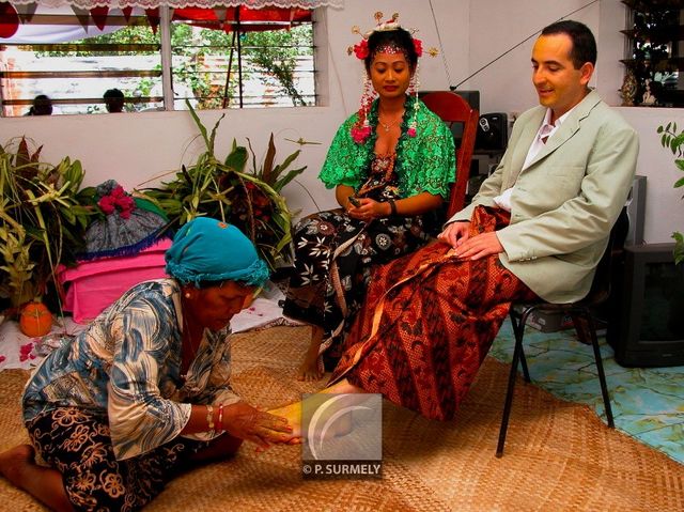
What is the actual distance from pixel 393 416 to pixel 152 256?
1.71 m

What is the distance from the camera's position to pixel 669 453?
7.71 ft

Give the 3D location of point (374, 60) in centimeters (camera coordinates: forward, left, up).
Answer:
(306, -13, 81)

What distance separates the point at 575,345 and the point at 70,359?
2.18 metres

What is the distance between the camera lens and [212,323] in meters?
1.97

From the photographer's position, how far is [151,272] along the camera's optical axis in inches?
150

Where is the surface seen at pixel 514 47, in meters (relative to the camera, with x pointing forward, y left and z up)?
(4.14, -0.96, 1.16)

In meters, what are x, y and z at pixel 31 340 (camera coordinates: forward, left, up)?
(3.50, 1.46, -0.40)

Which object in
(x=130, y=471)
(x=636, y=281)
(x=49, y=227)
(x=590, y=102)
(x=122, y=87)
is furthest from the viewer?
(x=122, y=87)

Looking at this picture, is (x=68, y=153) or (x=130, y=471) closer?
(x=130, y=471)

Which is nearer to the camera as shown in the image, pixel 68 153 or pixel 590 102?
pixel 590 102

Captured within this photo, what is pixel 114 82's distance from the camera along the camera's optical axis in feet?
13.9

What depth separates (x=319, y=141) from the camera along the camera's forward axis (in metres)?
4.46

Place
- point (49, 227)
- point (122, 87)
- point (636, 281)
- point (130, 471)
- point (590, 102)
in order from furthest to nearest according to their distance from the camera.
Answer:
point (122, 87)
point (49, 227)
point (636, 281)
point (590, 102)
point (130, 471)

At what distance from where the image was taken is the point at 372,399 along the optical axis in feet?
7.55

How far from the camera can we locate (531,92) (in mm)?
3963

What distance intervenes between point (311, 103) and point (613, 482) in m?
3.08

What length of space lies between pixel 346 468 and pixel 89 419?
29.8 inches

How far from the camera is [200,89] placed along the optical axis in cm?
440

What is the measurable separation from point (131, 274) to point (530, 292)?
217 centimetres

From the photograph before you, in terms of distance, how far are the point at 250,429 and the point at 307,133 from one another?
2777mm

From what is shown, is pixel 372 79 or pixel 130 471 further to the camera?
pixel 372 79

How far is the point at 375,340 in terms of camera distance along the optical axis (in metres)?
2.27
